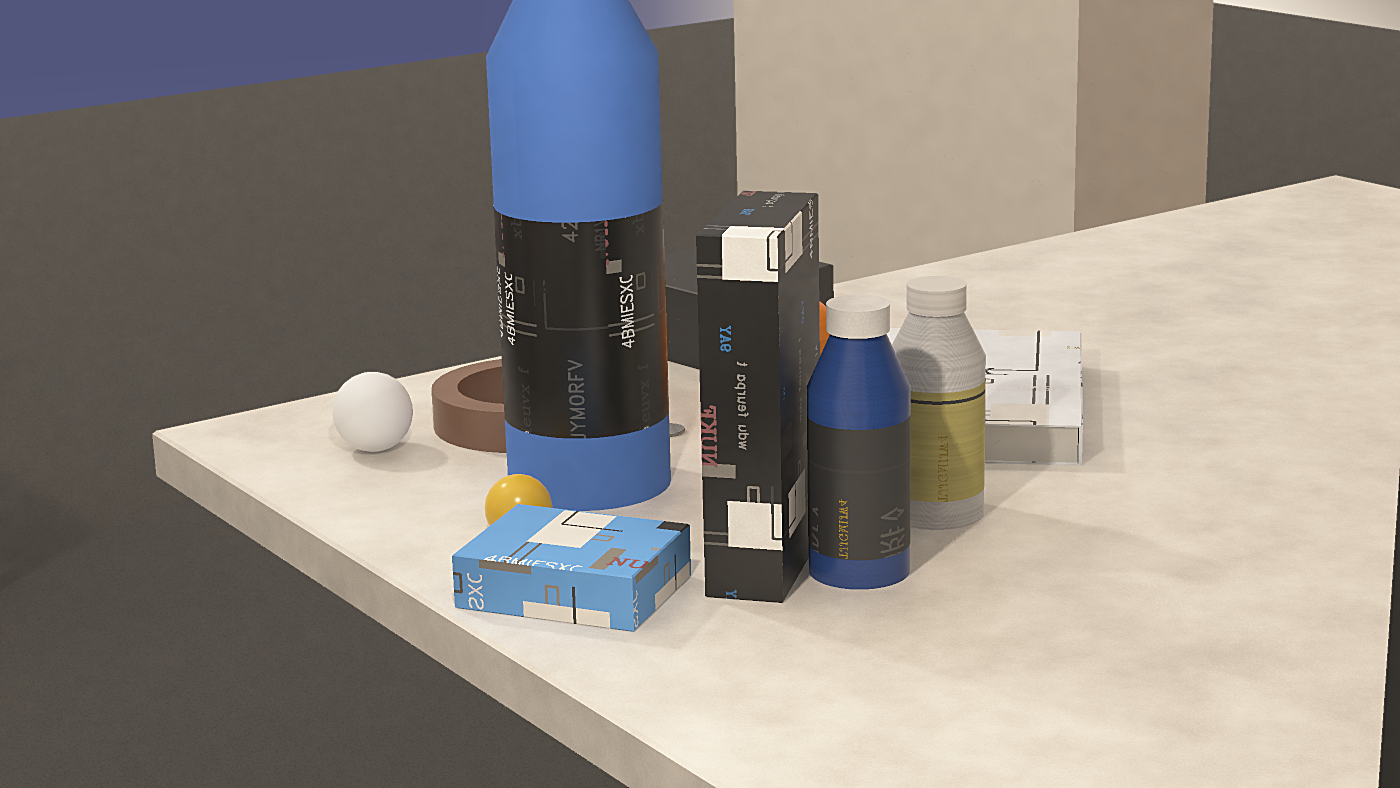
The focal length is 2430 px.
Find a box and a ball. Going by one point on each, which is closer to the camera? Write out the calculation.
Box: pixel (572, 567), depth ≈ 112.3 cm
Ball: pixel (372, 411), depth ≈ 134.5 cm
Comparison: 112.3 < 134.5
Answer: box
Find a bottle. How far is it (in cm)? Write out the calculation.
Position in the image: (944, 404)
Edges: (931, 276), (956, 527)
Apparent size = √((956 − 931)² + (527 − 276)²) = 252 px
True size ≈ 12.8 cm
Distance = focal length × true size / apparent size = 2430 × 12.8 / 252 = 123.4 cm
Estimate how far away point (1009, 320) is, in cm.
159.1
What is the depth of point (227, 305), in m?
4.115
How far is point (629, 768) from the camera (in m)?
1.029
